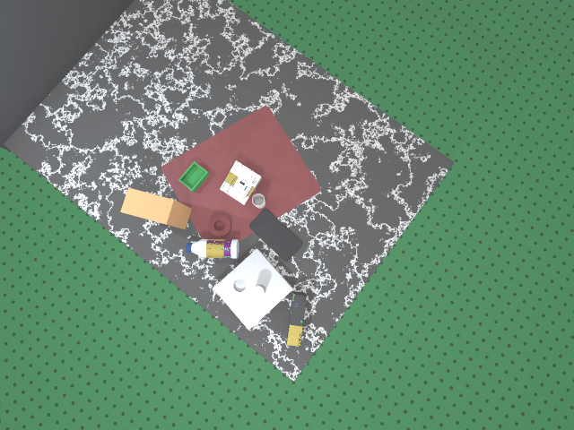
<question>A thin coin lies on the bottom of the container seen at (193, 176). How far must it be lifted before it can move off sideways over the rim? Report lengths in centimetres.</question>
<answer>1.8</answer>
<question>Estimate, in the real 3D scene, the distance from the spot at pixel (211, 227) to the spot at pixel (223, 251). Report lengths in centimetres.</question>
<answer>8.8</answer>
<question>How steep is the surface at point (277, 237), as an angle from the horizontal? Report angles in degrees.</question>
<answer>0</answer>
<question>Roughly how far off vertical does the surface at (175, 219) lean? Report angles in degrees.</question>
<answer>0</answer>
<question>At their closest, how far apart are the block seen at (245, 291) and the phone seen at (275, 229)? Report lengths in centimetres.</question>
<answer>2.7</answer>
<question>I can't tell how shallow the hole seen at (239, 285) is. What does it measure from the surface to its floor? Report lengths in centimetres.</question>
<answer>1.5</answer>
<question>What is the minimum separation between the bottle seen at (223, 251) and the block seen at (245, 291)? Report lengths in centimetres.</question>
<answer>1.8</answer>
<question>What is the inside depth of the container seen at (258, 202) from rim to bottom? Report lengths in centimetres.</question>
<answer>5.5</answer>
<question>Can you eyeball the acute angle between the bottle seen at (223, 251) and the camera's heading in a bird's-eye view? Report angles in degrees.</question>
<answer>86</answer>
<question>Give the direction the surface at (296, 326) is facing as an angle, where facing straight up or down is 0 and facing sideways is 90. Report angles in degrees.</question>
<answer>0</answer>
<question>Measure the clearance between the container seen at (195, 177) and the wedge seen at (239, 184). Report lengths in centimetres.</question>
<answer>5.1</answer>
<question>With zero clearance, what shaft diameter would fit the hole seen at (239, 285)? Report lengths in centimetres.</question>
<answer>3.4</answer>
